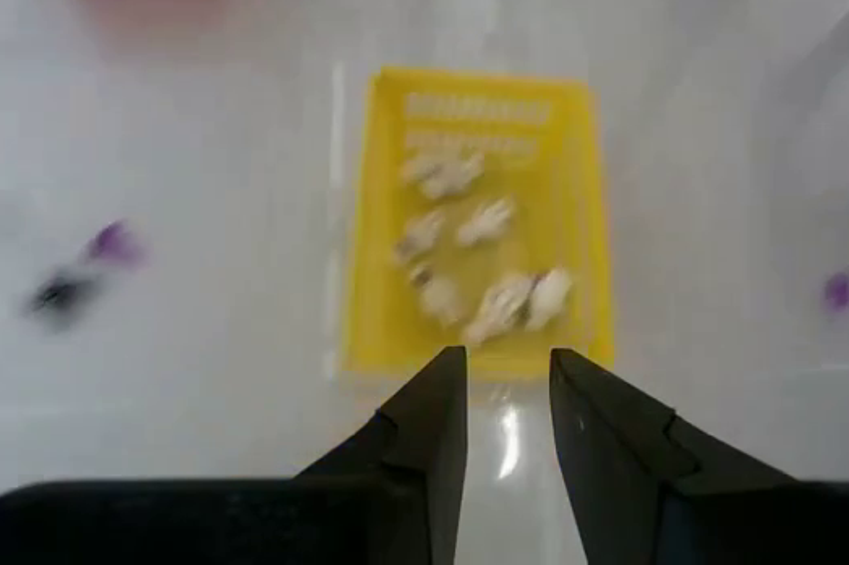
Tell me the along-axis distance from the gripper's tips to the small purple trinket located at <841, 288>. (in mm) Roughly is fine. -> 188 millimetres
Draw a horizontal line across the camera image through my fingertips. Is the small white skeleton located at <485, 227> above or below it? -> above
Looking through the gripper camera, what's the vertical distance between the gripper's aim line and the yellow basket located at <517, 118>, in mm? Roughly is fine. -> up 40 millimetres
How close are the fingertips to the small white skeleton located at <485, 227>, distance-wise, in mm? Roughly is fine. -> 177 millimetres
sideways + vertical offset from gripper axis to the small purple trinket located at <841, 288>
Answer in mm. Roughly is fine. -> right 210 millimetres and down 54 millimetres
